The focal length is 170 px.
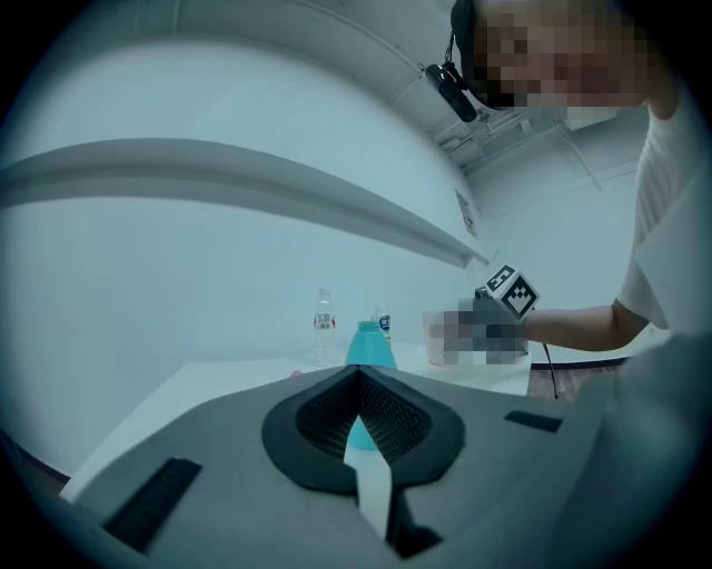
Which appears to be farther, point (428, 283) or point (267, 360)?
point (428, 283)

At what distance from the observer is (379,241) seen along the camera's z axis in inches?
37.44

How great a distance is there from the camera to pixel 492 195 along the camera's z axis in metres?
1.890

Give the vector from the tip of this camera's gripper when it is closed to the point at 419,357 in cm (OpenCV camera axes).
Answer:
(19.0, 17.7, 37.7)

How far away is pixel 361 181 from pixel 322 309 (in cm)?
63.4

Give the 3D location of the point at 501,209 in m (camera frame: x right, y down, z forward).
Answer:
(2.010, -1.049, 1.807)

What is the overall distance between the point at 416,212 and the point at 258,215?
86.6cm

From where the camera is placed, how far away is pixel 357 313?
785 mm

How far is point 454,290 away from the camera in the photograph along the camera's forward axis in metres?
1.425

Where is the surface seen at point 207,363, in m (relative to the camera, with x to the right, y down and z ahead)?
(-0.444, 0.237, 0.374)

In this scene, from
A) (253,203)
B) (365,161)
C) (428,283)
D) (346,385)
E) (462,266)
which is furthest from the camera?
(462,266)

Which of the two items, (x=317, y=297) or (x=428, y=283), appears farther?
(x=428, y=283)

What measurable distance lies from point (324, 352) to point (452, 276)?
1.416m

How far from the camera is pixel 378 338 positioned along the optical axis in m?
0.183

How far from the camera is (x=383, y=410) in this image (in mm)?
78

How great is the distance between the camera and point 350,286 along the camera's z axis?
0.789 meters

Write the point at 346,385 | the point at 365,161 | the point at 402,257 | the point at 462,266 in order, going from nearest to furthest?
the point at 346,385
the point at 365,161
the point at 402,257
the point at 462,266

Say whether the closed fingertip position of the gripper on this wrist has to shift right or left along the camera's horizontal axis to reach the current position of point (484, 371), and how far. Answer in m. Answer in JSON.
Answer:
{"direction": "right", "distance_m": 0.276}

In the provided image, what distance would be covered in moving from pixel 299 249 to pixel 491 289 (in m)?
0.652

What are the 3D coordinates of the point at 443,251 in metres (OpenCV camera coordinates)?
(0.777, -0.295, 1.405)

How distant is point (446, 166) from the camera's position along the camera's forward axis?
1661mm

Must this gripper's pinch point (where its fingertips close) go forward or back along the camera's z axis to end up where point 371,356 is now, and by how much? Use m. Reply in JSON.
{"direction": "forward", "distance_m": 0.060}

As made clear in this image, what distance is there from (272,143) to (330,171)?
0.264m

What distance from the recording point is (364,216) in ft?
2.998

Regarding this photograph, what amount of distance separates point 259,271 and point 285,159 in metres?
0.440

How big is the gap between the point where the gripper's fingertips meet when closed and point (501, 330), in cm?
23.9
